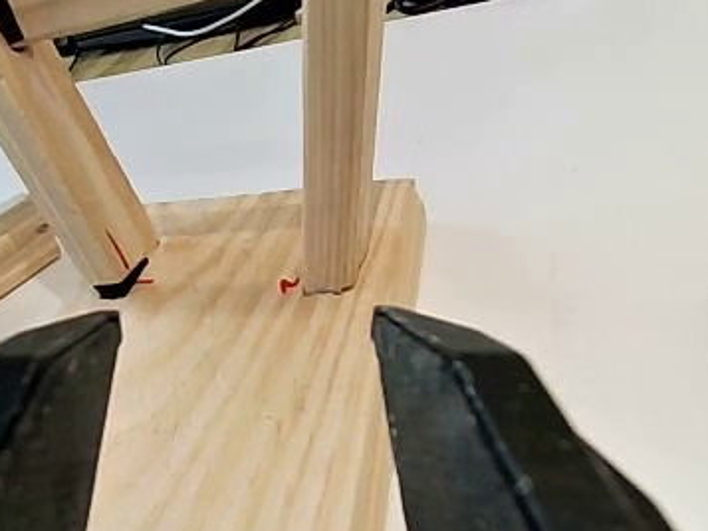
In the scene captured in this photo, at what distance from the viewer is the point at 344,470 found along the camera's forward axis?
0.155 meters

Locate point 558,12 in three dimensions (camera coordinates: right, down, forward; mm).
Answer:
(120, -152, 398)

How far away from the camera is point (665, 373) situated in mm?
192

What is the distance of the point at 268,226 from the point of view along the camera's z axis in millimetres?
247

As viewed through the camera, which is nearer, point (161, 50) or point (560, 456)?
point (560, 456)

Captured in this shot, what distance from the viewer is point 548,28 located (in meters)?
0.384

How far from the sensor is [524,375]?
0.074m

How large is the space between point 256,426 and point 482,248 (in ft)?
0.400

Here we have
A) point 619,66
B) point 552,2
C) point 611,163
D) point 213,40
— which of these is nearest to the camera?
point 611,163

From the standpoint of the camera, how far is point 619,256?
0.757 feet

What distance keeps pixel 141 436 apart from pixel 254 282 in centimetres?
7.1

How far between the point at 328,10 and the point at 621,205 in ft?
0.471

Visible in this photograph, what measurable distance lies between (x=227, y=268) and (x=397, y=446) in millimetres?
150

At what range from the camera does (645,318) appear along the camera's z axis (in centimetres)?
20.8

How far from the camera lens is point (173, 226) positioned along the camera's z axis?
263mm

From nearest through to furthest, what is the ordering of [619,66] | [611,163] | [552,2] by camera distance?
[611,163] < [619,66] < [552,2]

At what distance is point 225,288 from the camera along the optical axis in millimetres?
221

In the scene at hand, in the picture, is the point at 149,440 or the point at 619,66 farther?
the point at 619,66

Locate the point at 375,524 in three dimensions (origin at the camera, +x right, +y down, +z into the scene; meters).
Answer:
(0.005, 0.069, 0.161)

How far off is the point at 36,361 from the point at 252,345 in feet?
0.422

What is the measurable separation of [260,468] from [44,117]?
146mm

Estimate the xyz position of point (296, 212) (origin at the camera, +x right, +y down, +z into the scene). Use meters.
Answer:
(-0.024, -0.022, 0.251)

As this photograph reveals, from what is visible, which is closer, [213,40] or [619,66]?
[619,66]
